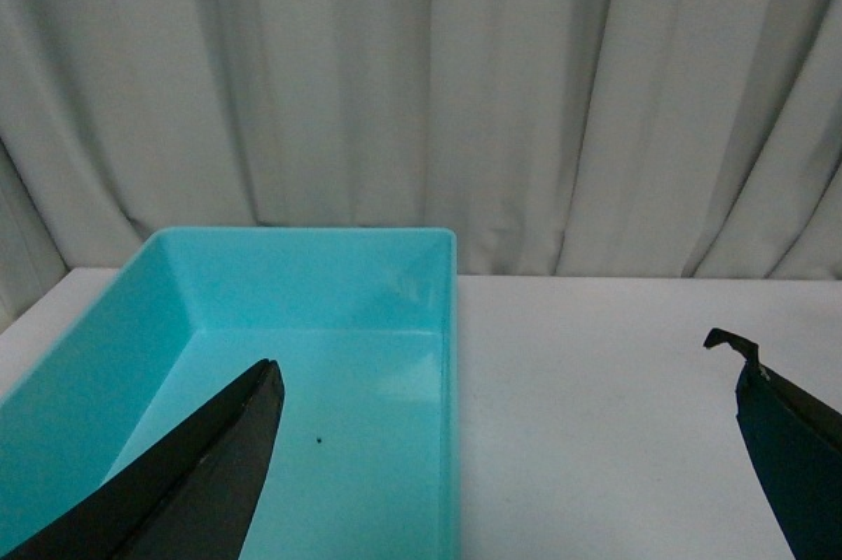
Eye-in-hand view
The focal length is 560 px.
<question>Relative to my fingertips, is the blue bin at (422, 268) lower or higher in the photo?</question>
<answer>higher</answer>
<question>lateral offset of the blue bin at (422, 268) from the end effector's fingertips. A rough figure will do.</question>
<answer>left by 3 centimeters</answer>
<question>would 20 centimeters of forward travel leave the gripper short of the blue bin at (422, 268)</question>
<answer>yes</answer>
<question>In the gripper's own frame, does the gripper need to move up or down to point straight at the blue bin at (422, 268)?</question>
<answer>down</answer>
